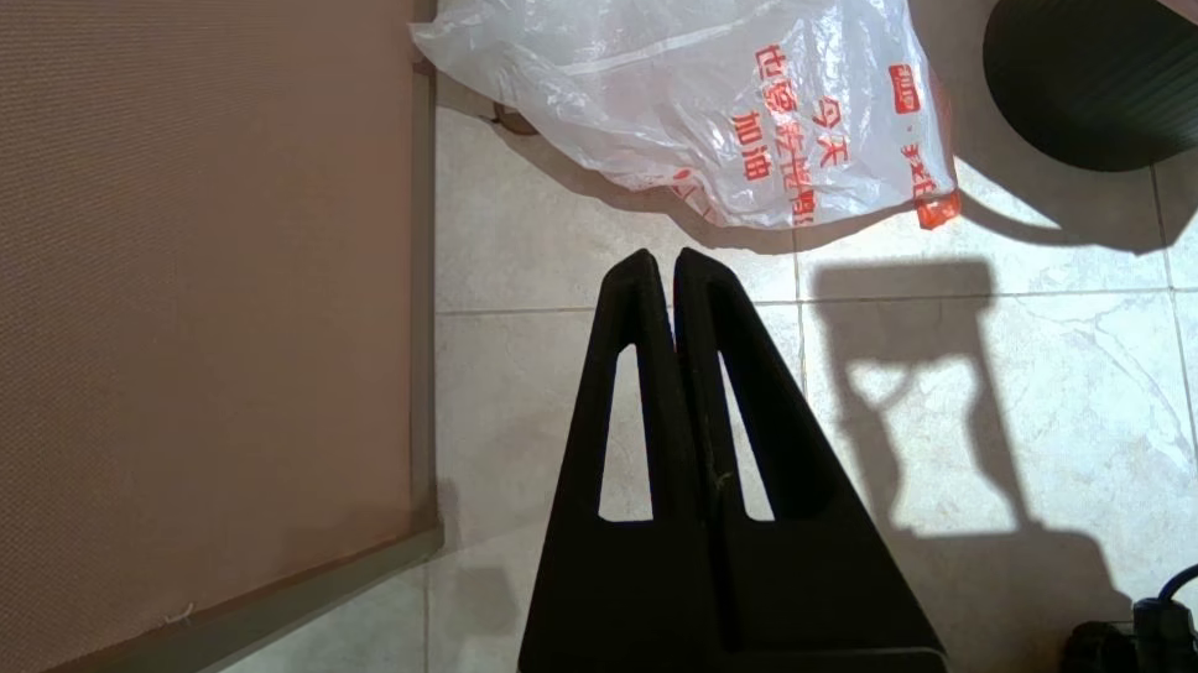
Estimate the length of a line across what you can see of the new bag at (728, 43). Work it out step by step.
True size ≈ 38.0 cm
Edges: (415, 43), (918, 43)
Apparent size = 918 - 415 = 503 px
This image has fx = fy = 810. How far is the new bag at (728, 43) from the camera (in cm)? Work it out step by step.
Depth = focal length × true size / apparent size = 810 × 38.0 / 503 = 61.2 cm
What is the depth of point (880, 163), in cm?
58.2
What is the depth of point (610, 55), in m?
0.655
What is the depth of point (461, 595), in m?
0.638
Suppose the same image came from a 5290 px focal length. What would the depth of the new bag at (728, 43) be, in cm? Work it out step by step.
Depth = focal length × true size / apparent size = 5290 × 38.0 / 503 = 399.6 cm
